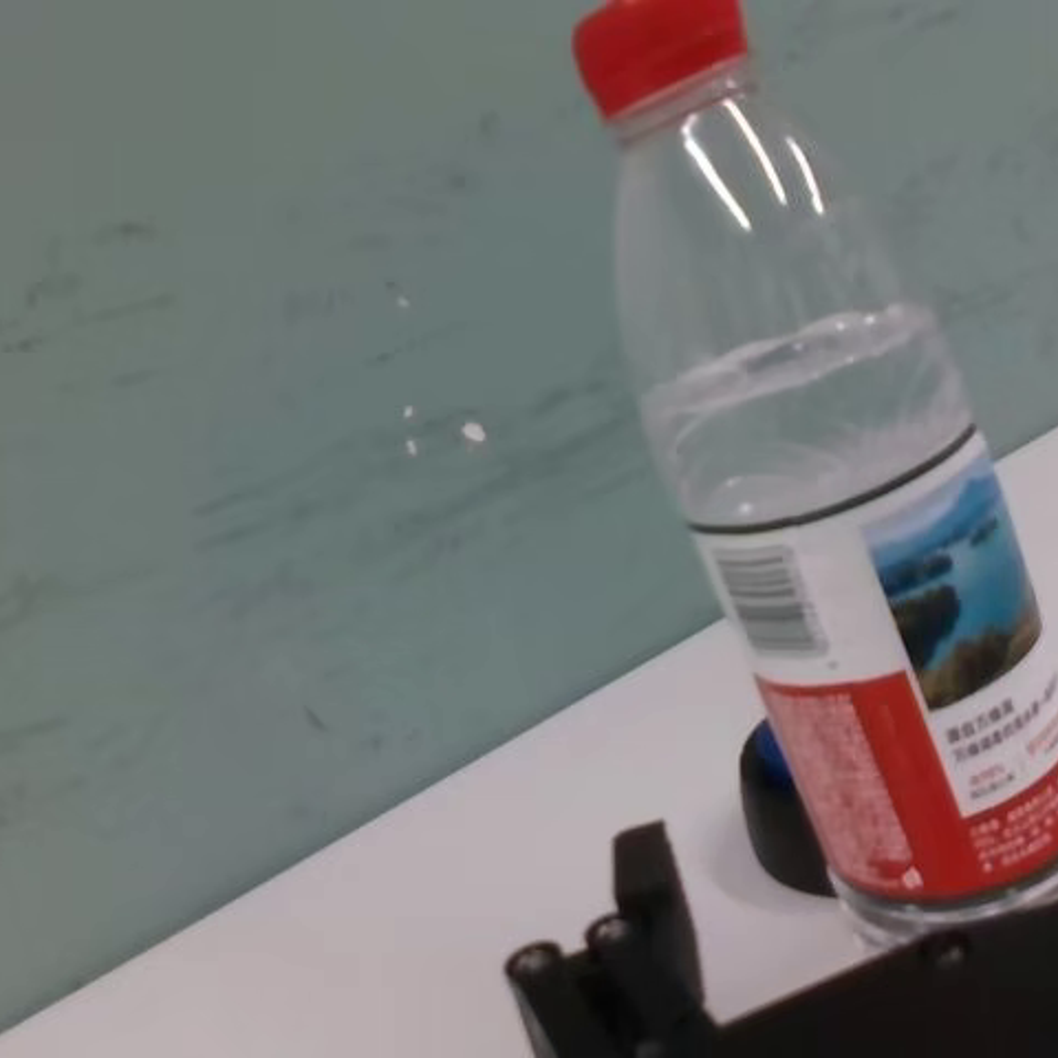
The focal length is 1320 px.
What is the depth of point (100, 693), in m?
0.49
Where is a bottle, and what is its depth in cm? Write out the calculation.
Pixel: (823, 461)
Edge pixels: (681, 508), (966, 400)
Size in pixels = √((966 − 681)² + (508 − 400)²) = 305 px
Physical size ≈ 6.0 cm
Depth = focal length × physical size ÷ size in pixels = 1320 × 6.0 ÷ 305 = 26.0 cm
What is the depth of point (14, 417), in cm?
46.7
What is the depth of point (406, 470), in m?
0.53
